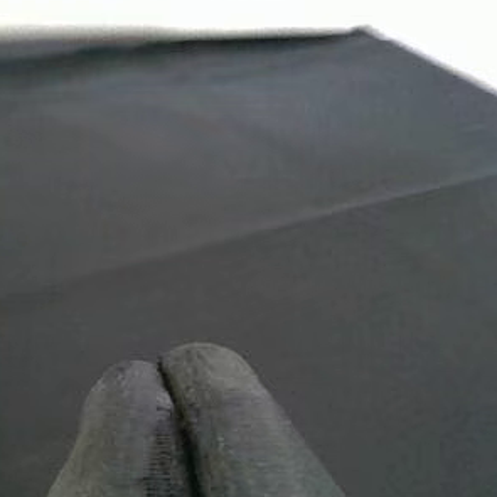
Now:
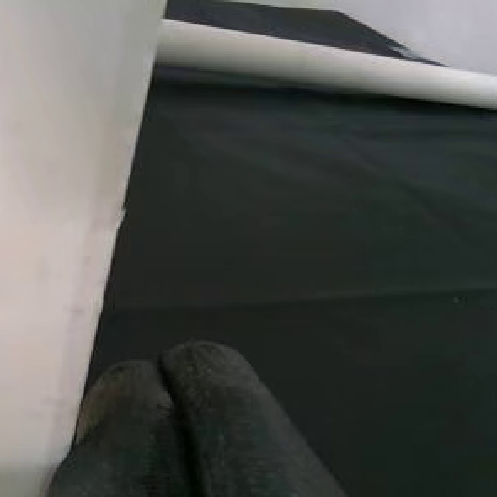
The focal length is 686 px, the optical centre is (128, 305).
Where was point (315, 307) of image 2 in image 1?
[161, 262]
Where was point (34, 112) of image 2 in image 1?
out of view
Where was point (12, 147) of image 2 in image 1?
out of view
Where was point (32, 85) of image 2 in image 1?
out of view
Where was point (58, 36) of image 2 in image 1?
out of view
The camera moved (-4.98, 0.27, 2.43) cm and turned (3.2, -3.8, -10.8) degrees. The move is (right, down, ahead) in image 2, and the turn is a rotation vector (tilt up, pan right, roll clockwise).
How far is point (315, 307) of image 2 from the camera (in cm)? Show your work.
Match in image 1: (161, 262)
Lens distortion: small
Corrected for the turn = (161, 262) rotated by (-3.2, 3.8, 10.8) degrees = (210, 311)
Disparity in x = 210 − 315 = -105 px
Pixels from centre = 210 − 128 = 82 px
Depth = (focal length × move right − pixels from centre × move ahead) / disparity = (686 × (-4.98) − 82 × 2.43) / (-105) = (-3416.28 − 199.26) / (-105) = -3615.54 / (-105) = 34.4 cm
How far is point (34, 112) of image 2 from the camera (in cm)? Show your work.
Match in image 1: out of view, so can't triangulate
Depth by eye ≈ 6.2 cm
